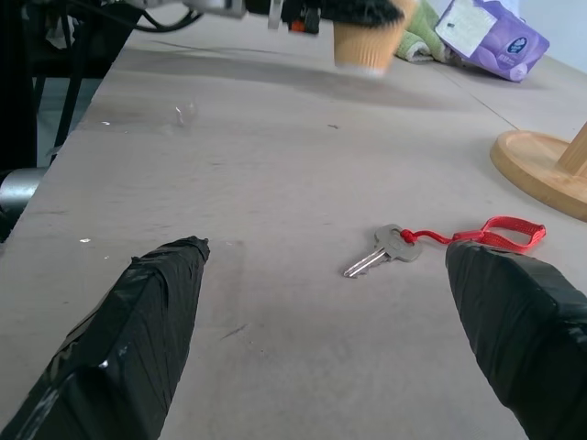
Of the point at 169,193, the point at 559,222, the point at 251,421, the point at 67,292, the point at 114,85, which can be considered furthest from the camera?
the point at 114,85

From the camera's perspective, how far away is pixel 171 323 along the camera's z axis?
76 millimetres

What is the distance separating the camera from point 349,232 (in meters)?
0.198

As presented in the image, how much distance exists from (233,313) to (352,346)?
5.0 cm

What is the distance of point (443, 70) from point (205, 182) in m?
0.423

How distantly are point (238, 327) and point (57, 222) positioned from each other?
10.2cm

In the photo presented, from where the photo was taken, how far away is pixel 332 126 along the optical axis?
29.7cm

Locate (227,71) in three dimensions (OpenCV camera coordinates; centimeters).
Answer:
(-6.1, -14.6, 35.2)

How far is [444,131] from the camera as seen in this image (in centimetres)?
32.7

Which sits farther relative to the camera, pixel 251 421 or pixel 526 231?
pixel 526 231

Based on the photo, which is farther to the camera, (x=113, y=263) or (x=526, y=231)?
(x=526, y=231)

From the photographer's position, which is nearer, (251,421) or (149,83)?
(251,421)

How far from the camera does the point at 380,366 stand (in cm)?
14.0

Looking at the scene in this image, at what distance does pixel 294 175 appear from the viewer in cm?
23.2

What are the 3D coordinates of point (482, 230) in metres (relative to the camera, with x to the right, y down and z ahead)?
(0.113, 0.006, 0.211)

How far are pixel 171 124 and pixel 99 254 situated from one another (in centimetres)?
12.8

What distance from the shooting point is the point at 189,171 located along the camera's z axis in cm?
21.6

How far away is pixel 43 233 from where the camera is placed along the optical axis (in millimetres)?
163

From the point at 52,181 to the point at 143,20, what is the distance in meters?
0.319

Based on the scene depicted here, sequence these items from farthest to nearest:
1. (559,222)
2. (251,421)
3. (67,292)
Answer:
1. (559,222)
2. (67,292)
3. (251,421)

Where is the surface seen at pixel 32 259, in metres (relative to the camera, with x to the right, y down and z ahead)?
(-0.109, 0.017, 0.151)

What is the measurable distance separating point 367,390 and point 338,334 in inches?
0.95

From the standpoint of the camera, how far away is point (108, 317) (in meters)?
0.061
